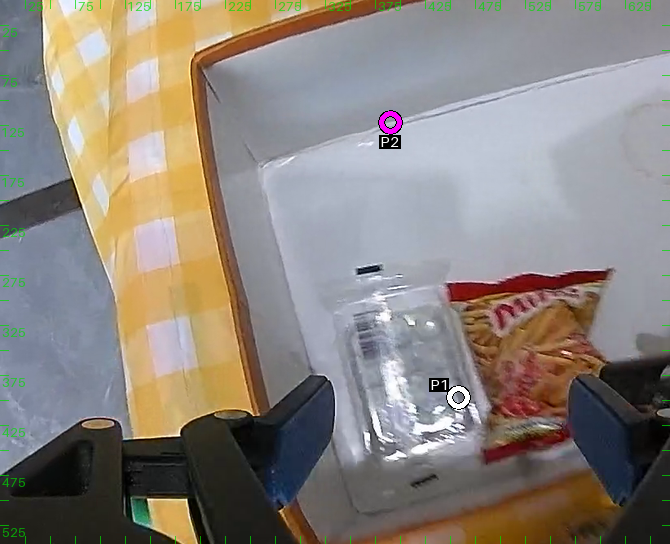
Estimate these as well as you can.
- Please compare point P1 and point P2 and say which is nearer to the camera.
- point P1
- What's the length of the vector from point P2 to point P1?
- approx. 16.1cm
